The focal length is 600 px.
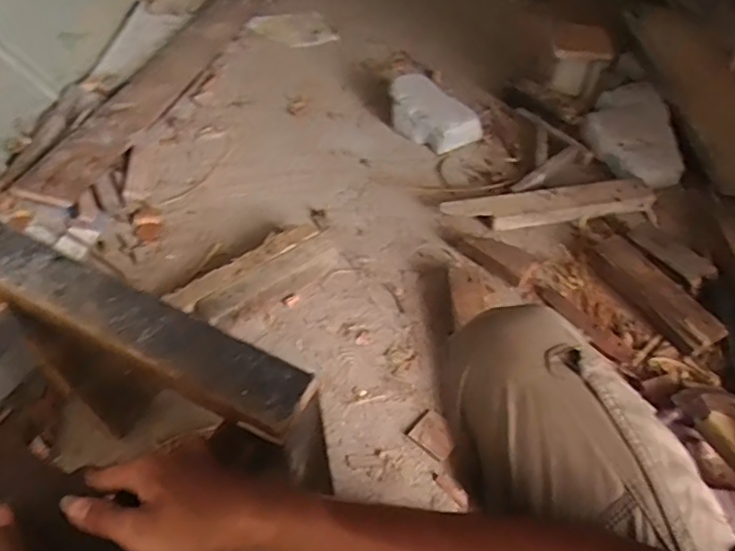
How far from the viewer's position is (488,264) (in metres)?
1.05

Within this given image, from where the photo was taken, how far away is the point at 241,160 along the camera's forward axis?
1241 millimetres

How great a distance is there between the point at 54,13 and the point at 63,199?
516 mm

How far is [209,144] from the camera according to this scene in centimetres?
126.8

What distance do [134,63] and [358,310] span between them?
2.926 feet

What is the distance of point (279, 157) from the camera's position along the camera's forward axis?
125.6 centimetres

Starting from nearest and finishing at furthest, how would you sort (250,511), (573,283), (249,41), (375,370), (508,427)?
(250,511)
(508,427)
(375,370)
(573,283)
(249,41)

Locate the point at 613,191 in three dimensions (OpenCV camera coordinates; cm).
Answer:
(46.0, -15.6, 112.5)

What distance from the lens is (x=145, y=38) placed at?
4.906 feet

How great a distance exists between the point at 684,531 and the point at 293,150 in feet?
3.46

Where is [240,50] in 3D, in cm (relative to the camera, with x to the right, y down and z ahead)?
(-30.8, -54.8, 146.8)

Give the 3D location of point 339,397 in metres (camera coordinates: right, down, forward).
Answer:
(-0.042, 0.183, 0.905)

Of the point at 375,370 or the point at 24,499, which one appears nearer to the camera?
the point at 24,499

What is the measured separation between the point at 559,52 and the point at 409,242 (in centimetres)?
61.8

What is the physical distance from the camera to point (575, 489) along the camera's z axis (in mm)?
393

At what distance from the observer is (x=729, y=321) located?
0.94 metres

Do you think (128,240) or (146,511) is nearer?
(146,511)

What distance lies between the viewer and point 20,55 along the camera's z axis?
1.27 m

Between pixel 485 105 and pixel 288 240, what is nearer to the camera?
pixel 288 240

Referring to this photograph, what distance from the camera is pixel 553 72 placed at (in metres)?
1.38

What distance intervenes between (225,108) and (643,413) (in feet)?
3.81

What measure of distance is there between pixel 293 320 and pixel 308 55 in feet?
2.44

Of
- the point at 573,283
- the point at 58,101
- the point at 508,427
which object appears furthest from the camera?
the point at 58,101
